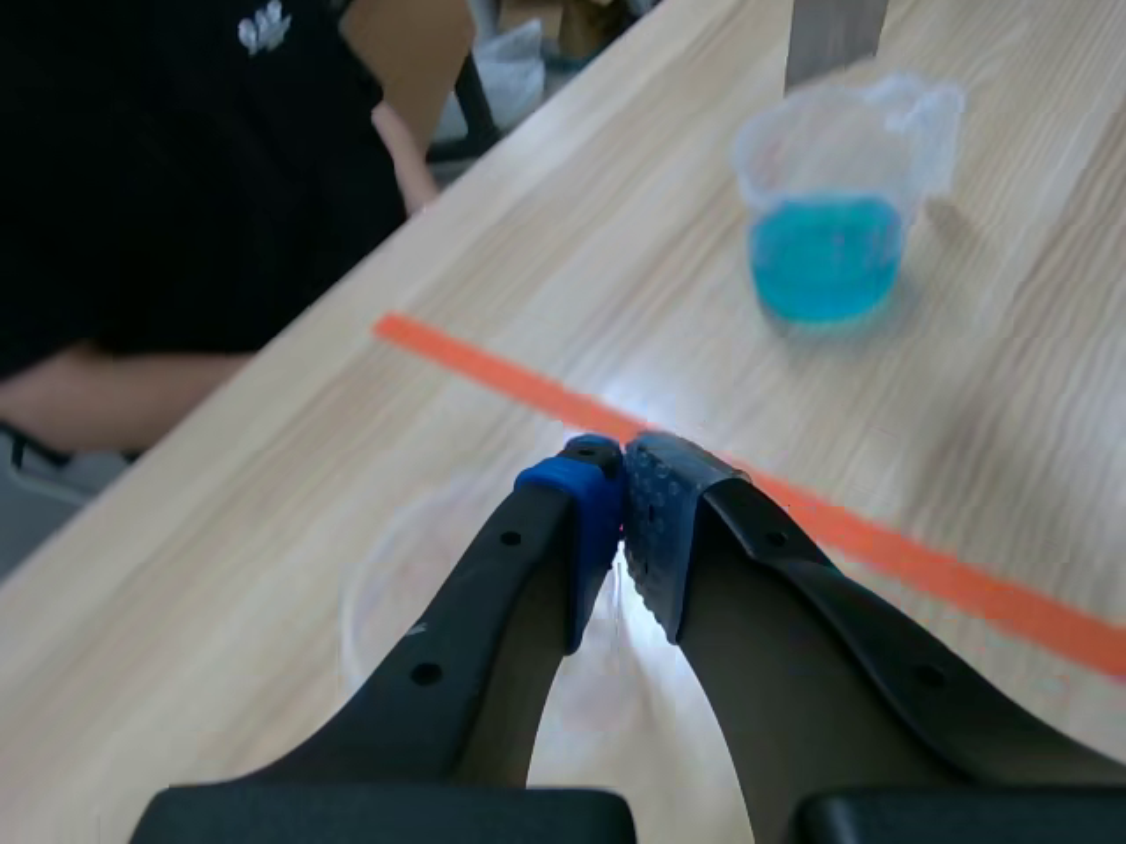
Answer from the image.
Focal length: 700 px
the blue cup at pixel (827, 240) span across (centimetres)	7
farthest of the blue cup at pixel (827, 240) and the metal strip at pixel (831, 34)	blue cup
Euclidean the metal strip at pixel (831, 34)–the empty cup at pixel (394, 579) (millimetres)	266
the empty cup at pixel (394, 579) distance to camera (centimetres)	25
